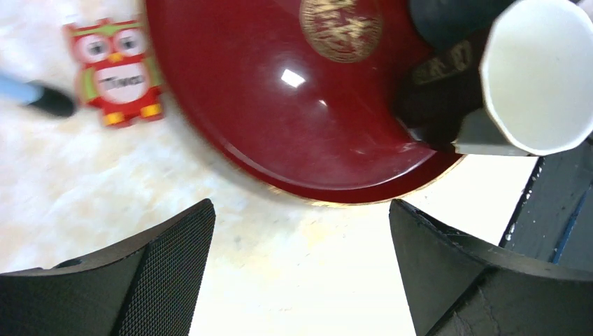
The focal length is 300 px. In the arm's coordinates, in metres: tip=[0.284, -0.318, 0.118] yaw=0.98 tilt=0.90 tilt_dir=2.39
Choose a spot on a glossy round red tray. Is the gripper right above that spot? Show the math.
Glossy round red tray: at (282, 69)
Spot straight below the gripper: (282, 196)
Offset right in the image ≈ 0.003 m
Offset up in the image ≈ 0.100 m
Image right, in the arm's axes = (cos(yaw), sin(yaw)) = (cos(0.98), sin(0.98)) = (0.557, 0.830)
Image up, in the arm's axes = (-sin(yaw), cos(yaw)) = (-0.830, 0.557)
Move = offset right · image right + offset up · image up = 0.003 · (0.557, 0.830) + 0.100 · (-0.830, 0.557) = (-0.081, 0.058) m
New position = tip + move = (0.284, -0.318) + (-0.081, 0.058) = (0.203, -0.260) m
Length of the move = √((-0.081)² + 0.058²) = 0.100 m
Lined up (within 0.02 m)? 0.100 ≥ 0.02, so no
